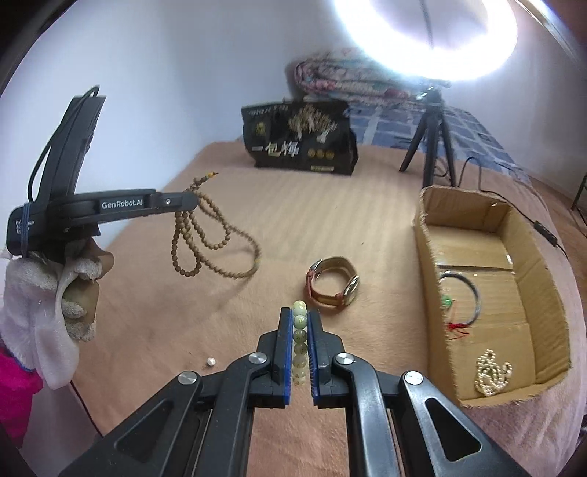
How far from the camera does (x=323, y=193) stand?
1.242ft

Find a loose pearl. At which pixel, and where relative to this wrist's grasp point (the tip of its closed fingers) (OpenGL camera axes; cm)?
(209, 361), offset (-9.3, -7.7, -8.0)

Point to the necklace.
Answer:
[204, 241]

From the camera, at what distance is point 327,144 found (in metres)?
0.382

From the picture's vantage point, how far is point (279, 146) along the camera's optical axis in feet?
1.405

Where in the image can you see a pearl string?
[492,370]

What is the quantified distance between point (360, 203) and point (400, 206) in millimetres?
66

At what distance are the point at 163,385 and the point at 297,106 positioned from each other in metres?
0.480

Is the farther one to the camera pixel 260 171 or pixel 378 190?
pixel 260 171

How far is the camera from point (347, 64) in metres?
0.748

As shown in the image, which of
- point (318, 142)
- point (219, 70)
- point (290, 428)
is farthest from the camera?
point (219, 70)

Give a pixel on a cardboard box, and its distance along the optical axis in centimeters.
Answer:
(487, 279), 20.9 centimeters

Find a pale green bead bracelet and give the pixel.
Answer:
[299,338]

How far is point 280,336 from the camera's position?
0.090m

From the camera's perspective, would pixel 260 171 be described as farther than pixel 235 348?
Yes

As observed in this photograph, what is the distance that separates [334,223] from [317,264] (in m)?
0.096

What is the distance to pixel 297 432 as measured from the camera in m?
0.156

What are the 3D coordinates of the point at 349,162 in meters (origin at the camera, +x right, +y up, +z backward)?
(0.101, 0.173, -0.391)

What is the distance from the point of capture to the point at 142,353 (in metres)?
0.224

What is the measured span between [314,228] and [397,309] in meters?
0.162

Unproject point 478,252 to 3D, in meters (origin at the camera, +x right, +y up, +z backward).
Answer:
(0.251, 0.003, -0.236)

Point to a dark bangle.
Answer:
(462, 297)

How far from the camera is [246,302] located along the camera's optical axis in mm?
257
